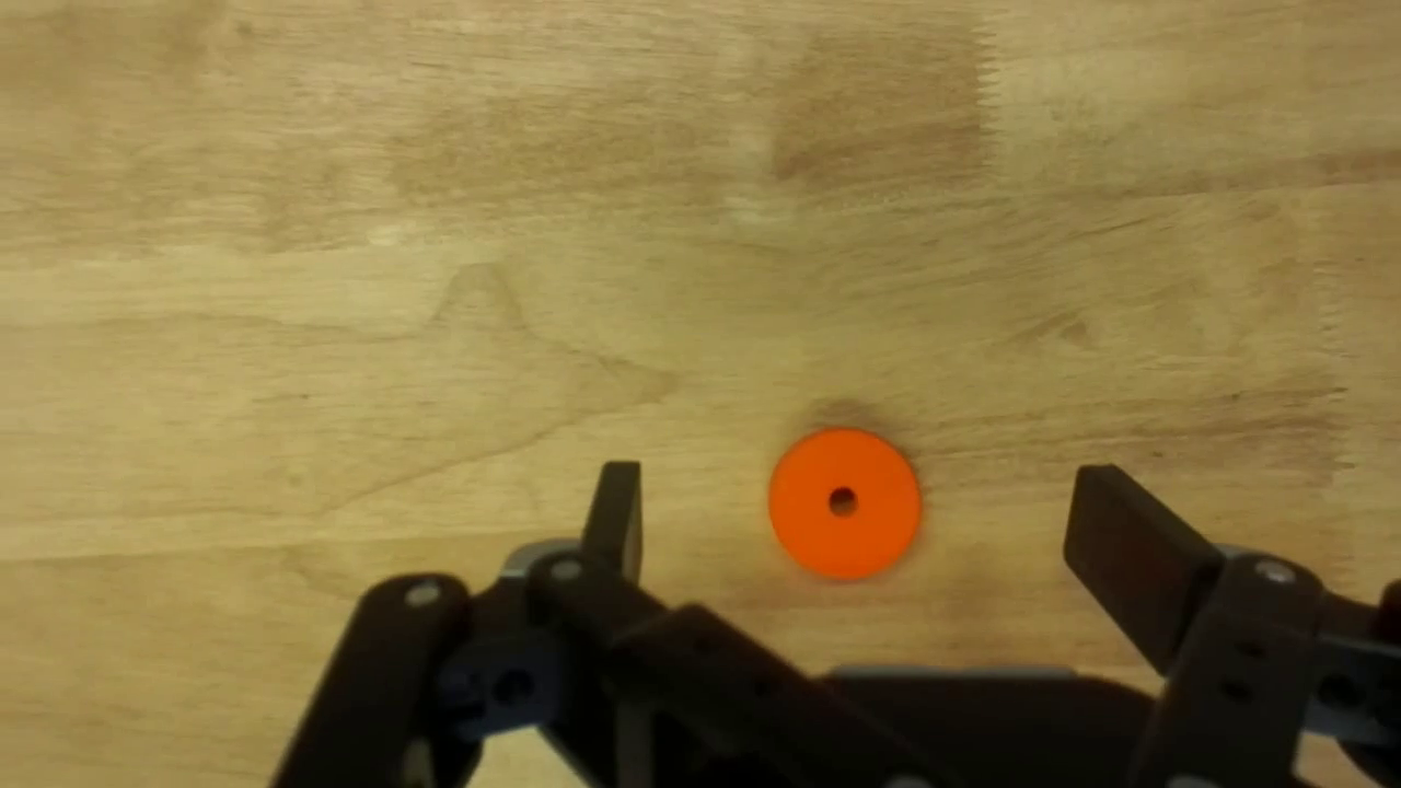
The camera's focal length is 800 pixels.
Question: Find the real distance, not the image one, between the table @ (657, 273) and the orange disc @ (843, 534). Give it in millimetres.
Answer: 83 mm.

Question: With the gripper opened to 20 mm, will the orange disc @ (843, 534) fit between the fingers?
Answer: No.

